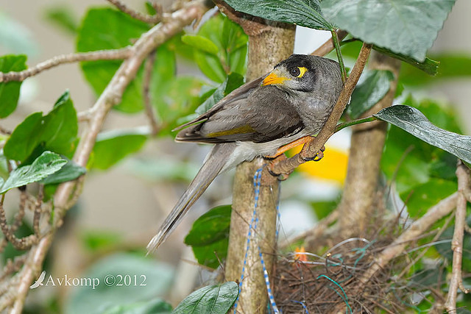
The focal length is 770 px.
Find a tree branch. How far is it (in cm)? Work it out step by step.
Location: (366, 159)
Edge pixels: (349, 237), (387, 57)
Size in the image = √((387 − 349)² + (237 − 57)²) = 184 px
Physical size ≈ 19.1 cm
Depth = focal length × physical size ÷ size in the image = 770 × 19.1 ÷ 184 = 79.9 cm
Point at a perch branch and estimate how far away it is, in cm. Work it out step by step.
Location: (330, 121)
Edge pixels: (288, 173), (370, 45)
Size in the image = √((370 − 288)² + (173 − 45)²) = 152 px
Physical size ≈ 11.5 cm
Depth = focal length × physical size ÷ size in the image = 770 × 11.5 ÷ 152 = 58.3 cm
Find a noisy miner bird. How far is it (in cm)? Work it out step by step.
Location: (257, 122)
Edge pixels: (147, 245), (333, 60)
Size in the image = √((333 − 147)² + (245 − 60)²) = 262 px
Physical size ≈ 23.2 cm
Depth = focal length × physical size ÷ size in the image = 770 × 23.2 ÷ 262 = 68.2 cm
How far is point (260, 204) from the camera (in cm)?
66.0
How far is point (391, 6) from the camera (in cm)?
50.0
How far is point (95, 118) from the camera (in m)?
0.73
